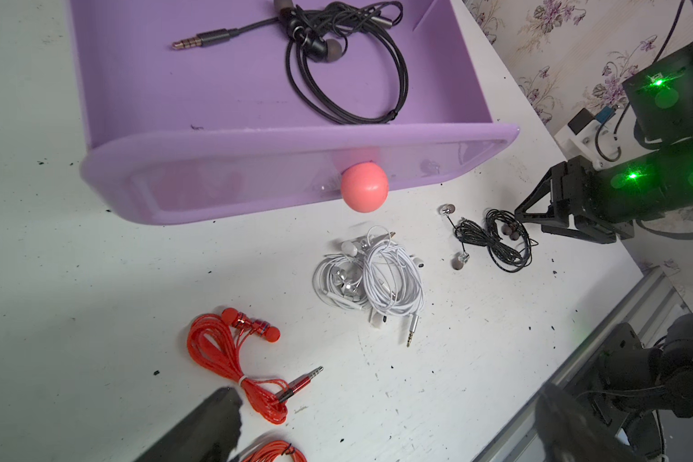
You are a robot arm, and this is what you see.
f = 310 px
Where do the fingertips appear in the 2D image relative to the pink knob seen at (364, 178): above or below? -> below
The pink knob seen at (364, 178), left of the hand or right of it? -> left
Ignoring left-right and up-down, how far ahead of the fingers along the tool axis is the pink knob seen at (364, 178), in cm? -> 7.5 cm
